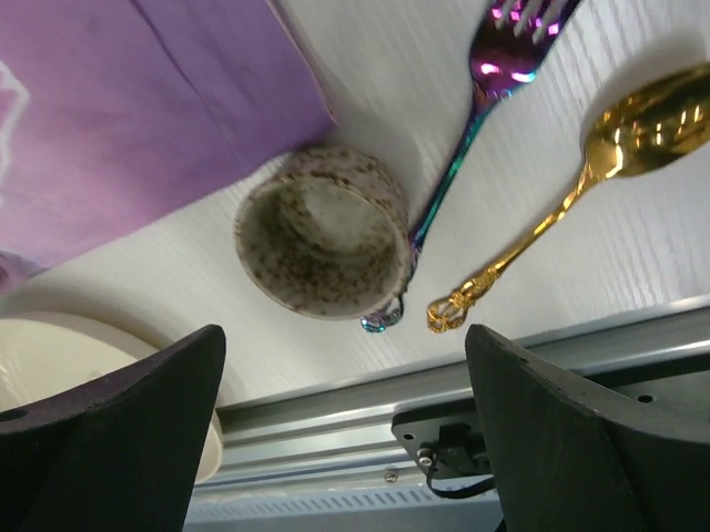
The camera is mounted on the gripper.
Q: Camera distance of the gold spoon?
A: 167 millimetres
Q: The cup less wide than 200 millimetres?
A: yes
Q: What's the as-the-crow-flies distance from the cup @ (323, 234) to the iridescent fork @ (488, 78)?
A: 99 millimetres
